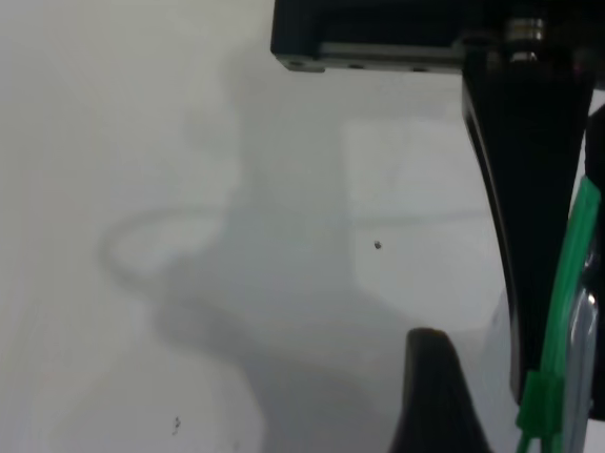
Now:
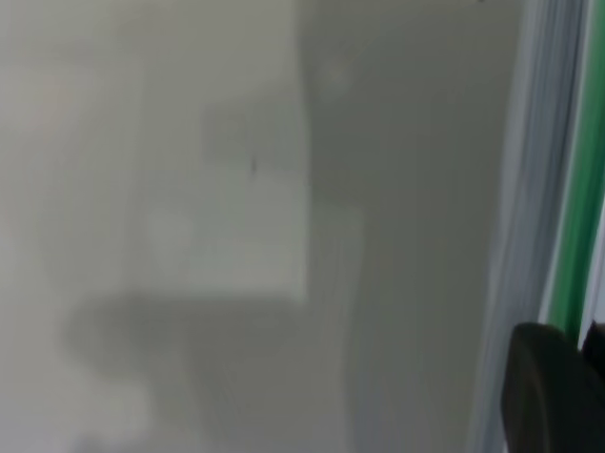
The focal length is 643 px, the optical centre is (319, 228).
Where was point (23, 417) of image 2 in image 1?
out of view
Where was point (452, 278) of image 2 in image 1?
out of view
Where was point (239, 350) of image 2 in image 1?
out of view
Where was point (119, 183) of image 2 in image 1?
out of view
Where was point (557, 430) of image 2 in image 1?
on the gripper
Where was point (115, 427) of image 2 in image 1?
out of view
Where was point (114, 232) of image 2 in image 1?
out of view
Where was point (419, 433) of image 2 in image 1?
out of view
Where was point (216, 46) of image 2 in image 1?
[143, 313]
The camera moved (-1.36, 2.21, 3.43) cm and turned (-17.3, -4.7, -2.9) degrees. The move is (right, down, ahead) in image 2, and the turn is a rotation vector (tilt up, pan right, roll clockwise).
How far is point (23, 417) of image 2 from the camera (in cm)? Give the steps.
In image 1: out of view, so can't triangulate
Depth by eye ≈ 25.7 cm
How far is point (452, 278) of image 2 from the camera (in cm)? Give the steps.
In image 1: out of view, so can't triangulate
Depth by eye ≈ 29.9 cm
